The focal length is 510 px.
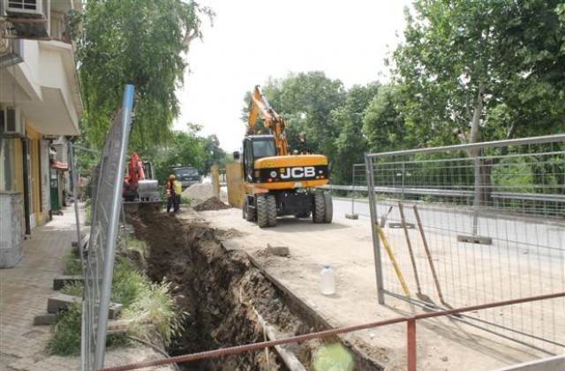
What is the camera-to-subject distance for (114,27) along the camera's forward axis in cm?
1798

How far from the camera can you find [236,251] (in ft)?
35.7

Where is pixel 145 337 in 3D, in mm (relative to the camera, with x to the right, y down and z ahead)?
(-1434, 1591, 5289)

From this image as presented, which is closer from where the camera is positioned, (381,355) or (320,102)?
(381,355)

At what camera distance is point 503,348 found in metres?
4.78

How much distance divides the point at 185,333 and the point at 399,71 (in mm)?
12954

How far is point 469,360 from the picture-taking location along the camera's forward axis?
178 inches

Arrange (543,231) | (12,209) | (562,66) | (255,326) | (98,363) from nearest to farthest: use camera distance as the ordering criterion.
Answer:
(98,363) → (543,231) → (255,326) → (12,209) → (562,66)

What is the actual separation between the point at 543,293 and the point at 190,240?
34.3 ft

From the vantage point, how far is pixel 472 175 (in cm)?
507

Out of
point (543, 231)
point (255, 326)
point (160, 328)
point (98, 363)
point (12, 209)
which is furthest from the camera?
point (12, 209)

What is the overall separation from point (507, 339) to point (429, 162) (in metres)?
1.98

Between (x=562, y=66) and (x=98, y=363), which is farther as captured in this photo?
(x=562, y=66)

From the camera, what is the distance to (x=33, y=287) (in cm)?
750

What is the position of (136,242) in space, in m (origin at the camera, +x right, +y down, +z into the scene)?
(-3.38, 1.32, 11.73)

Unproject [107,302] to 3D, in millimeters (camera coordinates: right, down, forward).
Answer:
(-905, 604, 2615)

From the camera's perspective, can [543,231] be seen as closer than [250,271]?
Yes

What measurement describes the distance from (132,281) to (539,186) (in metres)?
5.21

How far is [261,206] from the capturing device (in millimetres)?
14461

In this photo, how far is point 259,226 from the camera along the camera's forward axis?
1499 cm

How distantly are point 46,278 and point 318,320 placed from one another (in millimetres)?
4711

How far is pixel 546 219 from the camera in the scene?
14.4ft

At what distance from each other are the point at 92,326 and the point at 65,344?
148cm
